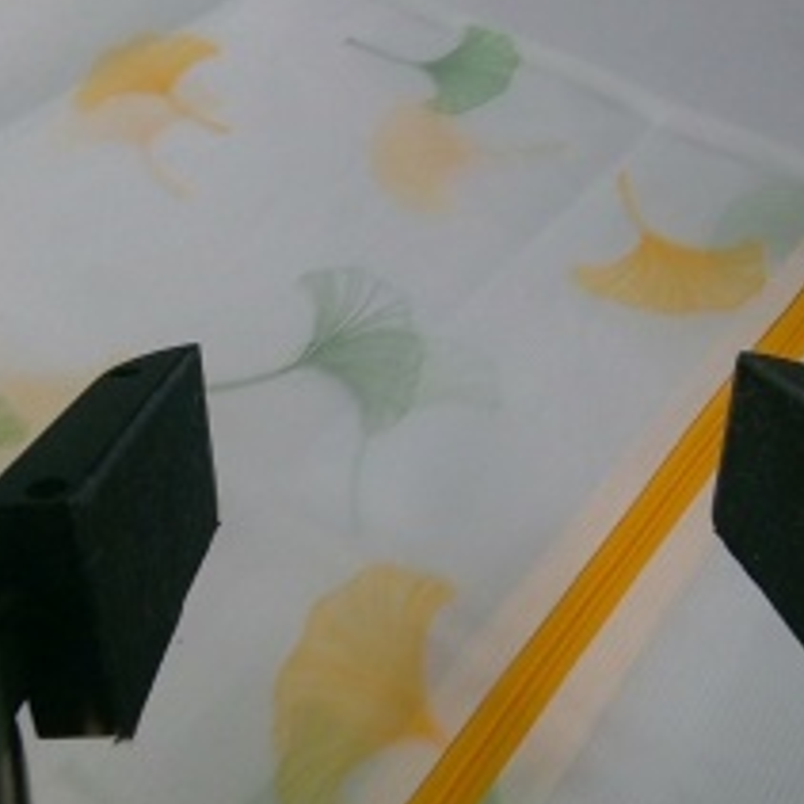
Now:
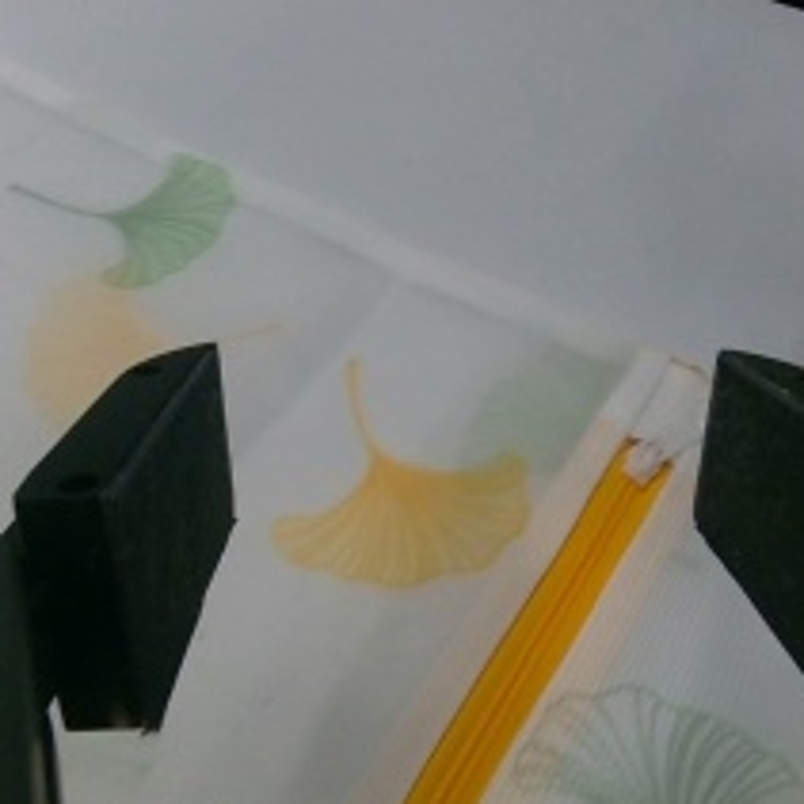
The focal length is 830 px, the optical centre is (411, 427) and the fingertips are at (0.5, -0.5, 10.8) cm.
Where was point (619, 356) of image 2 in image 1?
out of view
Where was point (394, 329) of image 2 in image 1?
[653, 155]
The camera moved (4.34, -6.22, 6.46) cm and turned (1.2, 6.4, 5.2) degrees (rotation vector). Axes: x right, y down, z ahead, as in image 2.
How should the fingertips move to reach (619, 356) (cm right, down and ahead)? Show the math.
In image 1: out of view, so can't triangulate
Depth ≈ 20.4 cm
Right of the camera = (x − centre x) × depth ÷ focal length = (619 − 411) × 20.4 ÷ 830 = 5.1 cm
Down from the camera = (y − centre y) × depth ÷ focal length = (356 − 427) × 20.4 ÷ 830 = -1.7 cm
From the fingertips = (right, down, depth) − fingertips = (5.1, -1.7, 20.4) − (0.5, -0.5, 10.8) = (4.6, -1.2, 9.6) cm
Between the fingers? no
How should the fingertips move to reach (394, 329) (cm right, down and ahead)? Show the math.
In image 1: (653, 155)
Lens distortion: small
Without the rotation = (653, 155) rotated by (-1.2, -6.4, -5.2) degrees = (530, 164)
Shift in y = 164 − 329 = -165 px
Pixels from centre = 164 − 427 = -263 px
Depth = (focal length × move down − pixels from centre × move ahead) ÷ shift = (830 × (-6.22) − (-263) × 6.46) ÷ (-165) = (-5162.6 − (-1698.98)) ÷ (-165) = -3463.62 ÷ (-165) = 21.0 cm
Right of the camera = (x − centre x) × depth ÷ focal length = (394 − 411) × 21.0 ÷ 830 = -0.4 cm
Down from the camera = (y − centre y) × depth ÷ focal length = (329 − 427) × 21.0 ÷ 830 = -2.5 cm
From the fingertips = (right, down, depth) − fingertips = (-0.4, -2.5, 21.0) − (0.5, -0.5, 10.8) = (-0.9, -2.0, 10.2) cm
Between the fingers? no
